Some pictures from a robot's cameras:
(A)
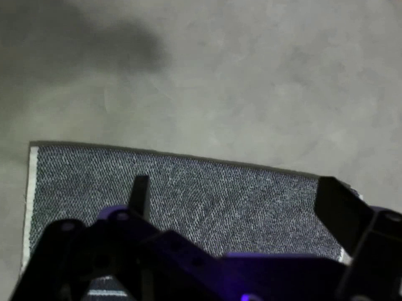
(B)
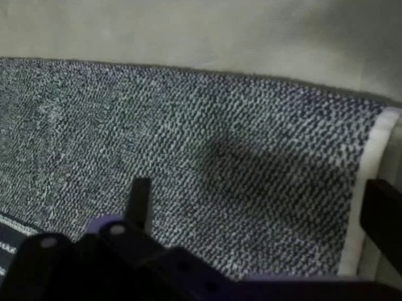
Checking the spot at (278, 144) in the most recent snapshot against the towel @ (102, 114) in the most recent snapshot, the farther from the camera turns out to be the towel @ (102, 114) in the most recent snapshot.
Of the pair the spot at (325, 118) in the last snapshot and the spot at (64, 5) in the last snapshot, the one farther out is the spot at (64, 5) in the last snapshot.
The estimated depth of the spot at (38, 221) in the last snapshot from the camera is 290 mm.
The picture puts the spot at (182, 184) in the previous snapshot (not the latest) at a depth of 385 mm.
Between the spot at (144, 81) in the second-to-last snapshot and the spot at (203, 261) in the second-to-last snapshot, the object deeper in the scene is the spot at (144, 81) in the second-to-last snapshot.
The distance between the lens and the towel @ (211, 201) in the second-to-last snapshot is 395 mm.
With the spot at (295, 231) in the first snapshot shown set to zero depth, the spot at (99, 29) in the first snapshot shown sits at -64 mm.
